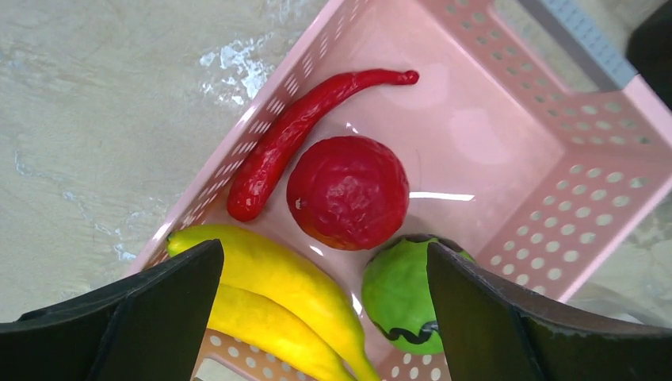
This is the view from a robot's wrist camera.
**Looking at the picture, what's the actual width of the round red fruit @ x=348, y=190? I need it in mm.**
My estimate is 74 millimetres.

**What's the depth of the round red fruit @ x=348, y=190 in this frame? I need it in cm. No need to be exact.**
Its depth is about 19 centimetres.

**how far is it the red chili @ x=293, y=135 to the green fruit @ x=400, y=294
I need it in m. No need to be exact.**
approx 0.12 metres

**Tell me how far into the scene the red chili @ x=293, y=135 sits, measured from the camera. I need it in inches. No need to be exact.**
Looks like 9 inches.

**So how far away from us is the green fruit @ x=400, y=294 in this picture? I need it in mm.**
Its depth is about 206 millimetres.

